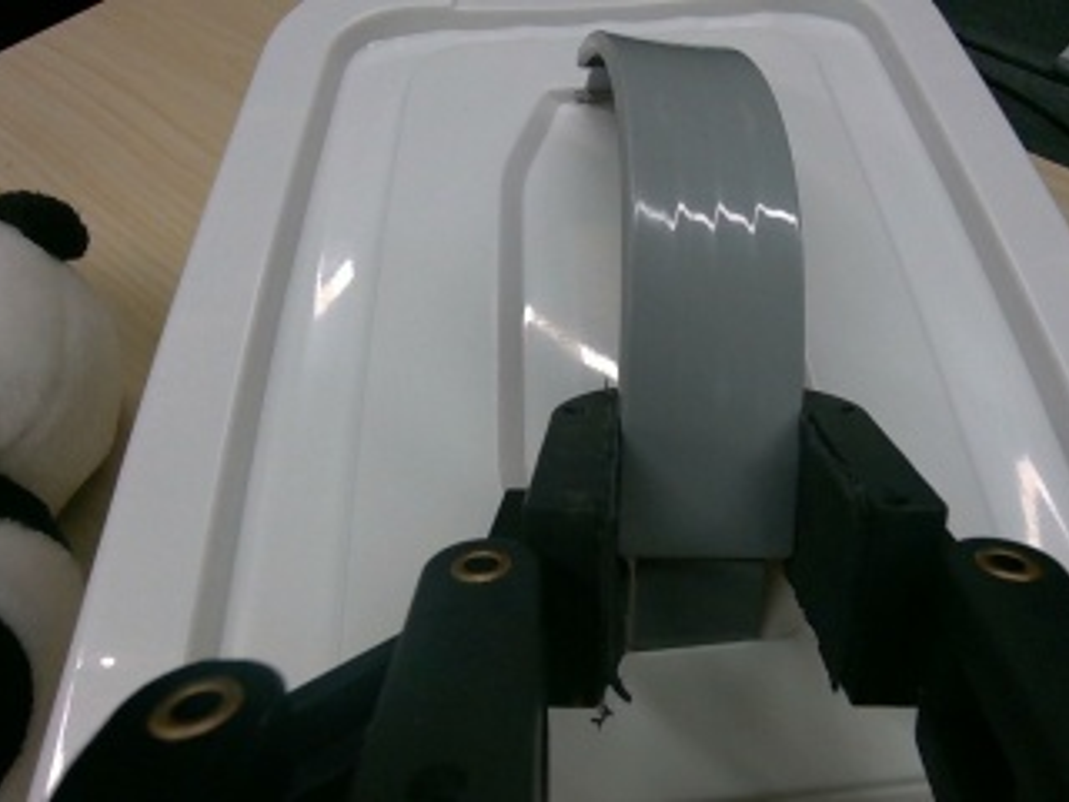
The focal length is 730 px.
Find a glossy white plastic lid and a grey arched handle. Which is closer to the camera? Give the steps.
Glossy white plastic lid: at (315, 516), depth ≈ 14.8 cm
Grey arched handle: at (713, 248), depth ≈ 10.1 cm
Compare the depths: 10.1 < 14.8
Closer to the camera: grey arched handle
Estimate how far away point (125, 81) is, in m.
0.382
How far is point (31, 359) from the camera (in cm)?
20.3
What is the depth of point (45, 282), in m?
0.215
